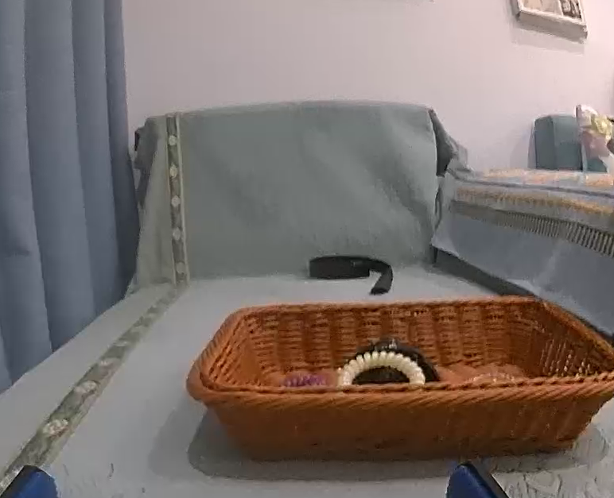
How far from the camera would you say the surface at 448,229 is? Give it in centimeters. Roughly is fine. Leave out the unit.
116
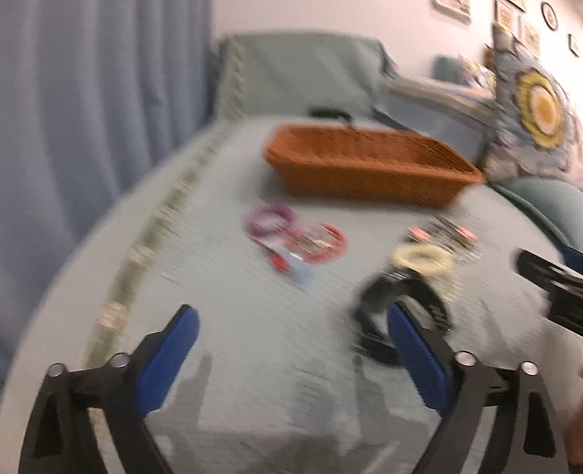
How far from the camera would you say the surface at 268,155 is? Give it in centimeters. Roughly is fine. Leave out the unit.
29
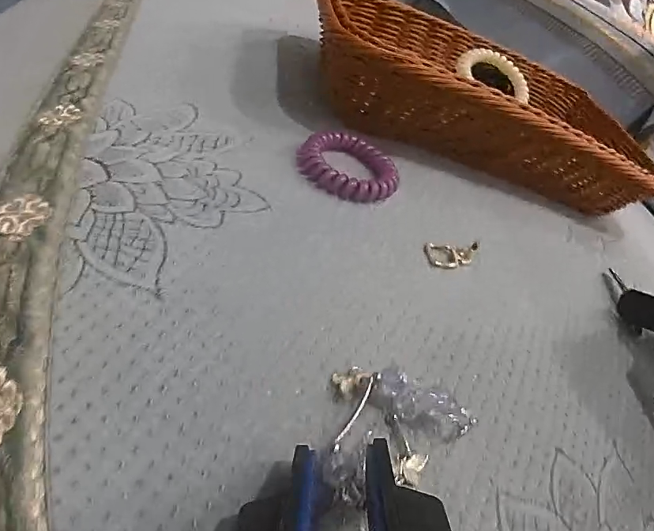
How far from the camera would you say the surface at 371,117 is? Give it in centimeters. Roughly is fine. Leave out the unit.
28
